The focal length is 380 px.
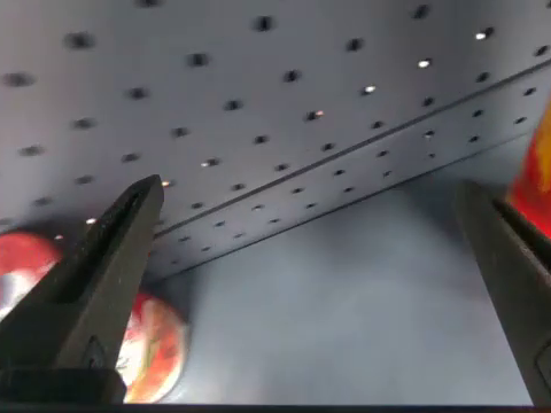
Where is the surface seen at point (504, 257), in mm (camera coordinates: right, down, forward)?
(60, 13, 97)

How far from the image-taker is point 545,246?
0.091 metres

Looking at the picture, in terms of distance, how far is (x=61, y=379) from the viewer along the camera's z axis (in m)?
0.062

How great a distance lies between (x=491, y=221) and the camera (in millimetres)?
103

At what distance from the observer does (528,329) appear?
0.288 ft

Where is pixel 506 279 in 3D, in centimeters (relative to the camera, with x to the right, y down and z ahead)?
(6.0, 1.9, 9.6)

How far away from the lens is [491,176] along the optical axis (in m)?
0.207

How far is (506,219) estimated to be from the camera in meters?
0.102

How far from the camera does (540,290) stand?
3.30 inches

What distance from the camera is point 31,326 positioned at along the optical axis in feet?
0.234

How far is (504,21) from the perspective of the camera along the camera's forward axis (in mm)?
142
